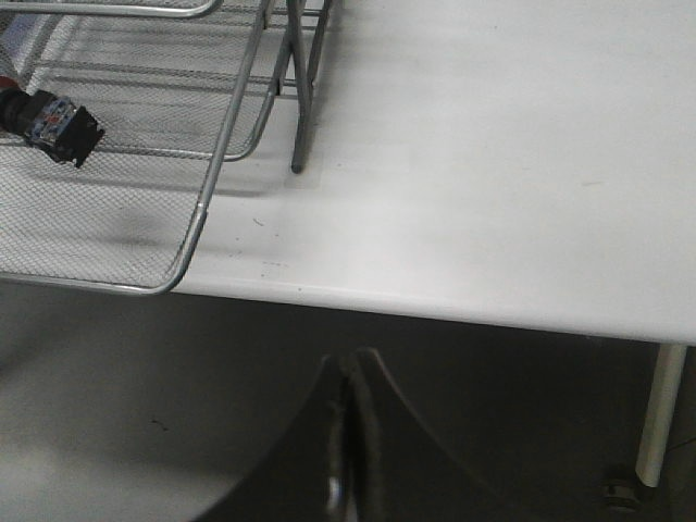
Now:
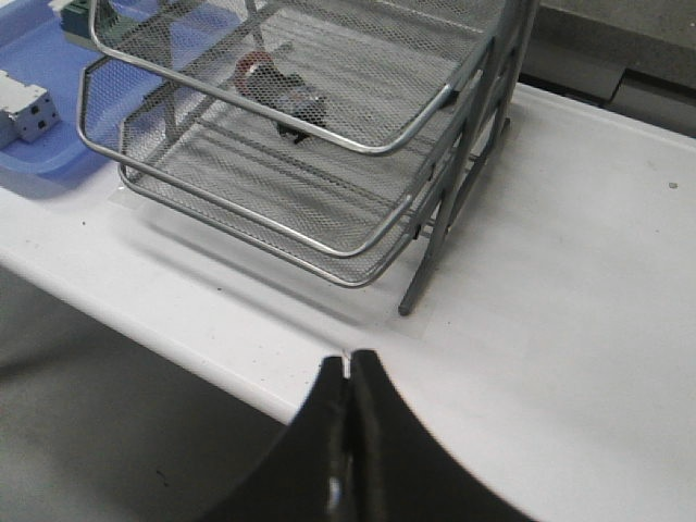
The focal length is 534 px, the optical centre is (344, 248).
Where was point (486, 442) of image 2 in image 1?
[395, 246]
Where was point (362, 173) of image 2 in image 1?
[219, 60]
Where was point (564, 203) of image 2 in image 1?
[411, 29]
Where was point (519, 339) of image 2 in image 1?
[401, 158]
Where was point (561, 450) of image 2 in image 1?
[456, 230]
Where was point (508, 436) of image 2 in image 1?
[412, 235]
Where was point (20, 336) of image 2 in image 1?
out of view
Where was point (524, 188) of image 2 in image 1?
[373, 27]
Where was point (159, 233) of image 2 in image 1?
[43, 179]
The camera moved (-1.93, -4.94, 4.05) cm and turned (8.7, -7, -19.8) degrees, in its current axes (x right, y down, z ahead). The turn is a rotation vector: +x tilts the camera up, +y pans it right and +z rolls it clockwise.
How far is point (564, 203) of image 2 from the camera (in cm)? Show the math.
In image 1: (411, 29)
Lens distortion: small
Corrected for the turn = (411, 29) rotated by (-8.7, 7, 19.8) degrees = (529, 158)
Disparity in y = 158 - 203 = -45 px
Pixels from centre = 158 - 248 = -90 px
Depth = (focal length * move down - pixels from centre * move ahead) / disparity = (534 * (-4.94) - (-90) * 4.05) / (-45) = (-2637.96 - (-364.5)) / (-45) = -2273.46 / (-45) = 50.5 cm
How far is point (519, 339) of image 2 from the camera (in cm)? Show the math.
In image 1: (401, 158)
Lens distortion: small
Corrected for the turn = (401, 158) rotated by (-8.7, 7, 19.8) degrees = (480, 273)
Disparity in y = 273 - 339 = -66 px
Pixels from centre = 273 - 248 = 25 px
Depth = (focal length * move down - pixels from centre * move ahead) / disparity = (534 * (-4.94) - 25 * 4.05) / (-66) = (-2637.96 - 101.25) / (-66) = -2739.21 / (-66) = 41.5 cm
